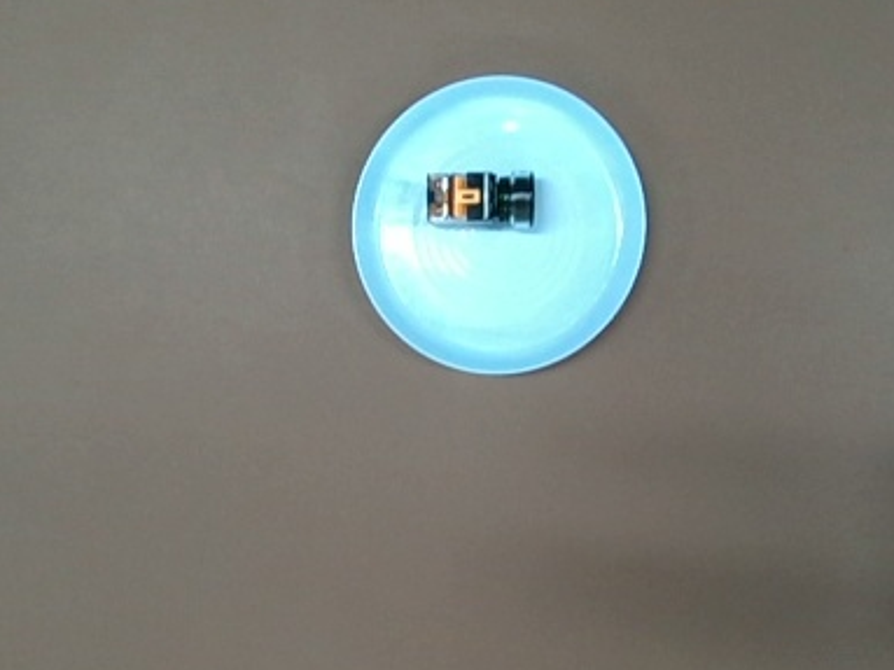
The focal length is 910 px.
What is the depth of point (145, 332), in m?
0.62
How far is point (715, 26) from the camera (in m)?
0.56
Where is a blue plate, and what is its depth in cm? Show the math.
Position in the image: (484, 299)
Edges: (499, 78), (499, 374)
Apparent size = 374 − 78 = 296 px
Actual size ≈ 18.6 cm
Distance = focal length × actual size ÷ apparent size = 910 × 18.6 ÷ 296 = 57.2 cm
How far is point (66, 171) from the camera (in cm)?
61.0
